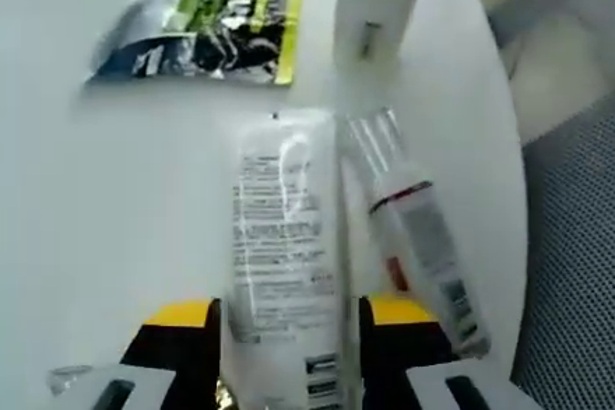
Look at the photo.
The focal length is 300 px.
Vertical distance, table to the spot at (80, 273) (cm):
0.0
